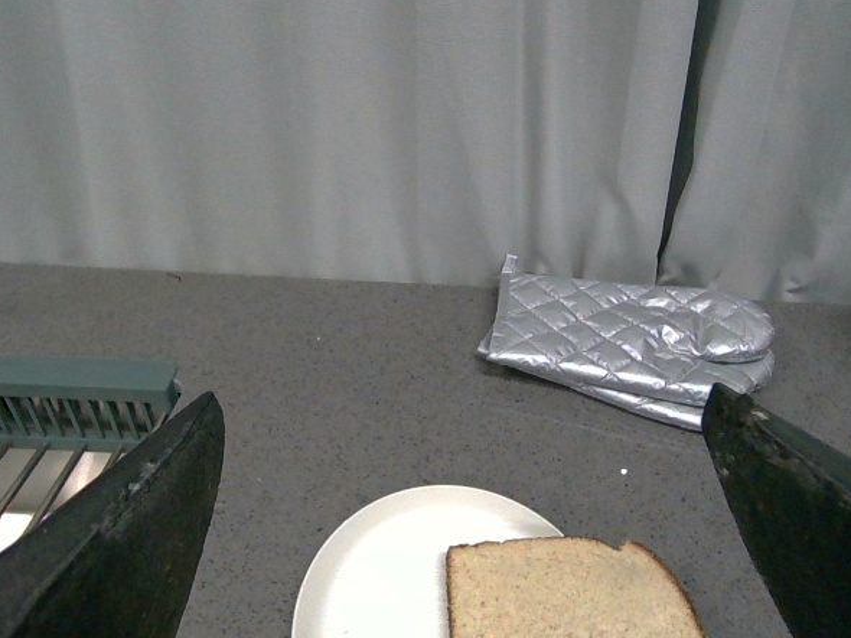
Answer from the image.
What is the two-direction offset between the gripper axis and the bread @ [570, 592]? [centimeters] It's 8.7 cm to the right and 24.8 cm down in the gripper's frame.
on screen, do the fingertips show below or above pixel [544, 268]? The fingertips appear below pixel [544, 268] in the photo.
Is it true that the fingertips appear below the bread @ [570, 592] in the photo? No.
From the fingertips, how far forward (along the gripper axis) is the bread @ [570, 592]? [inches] 4.9 in ahead.
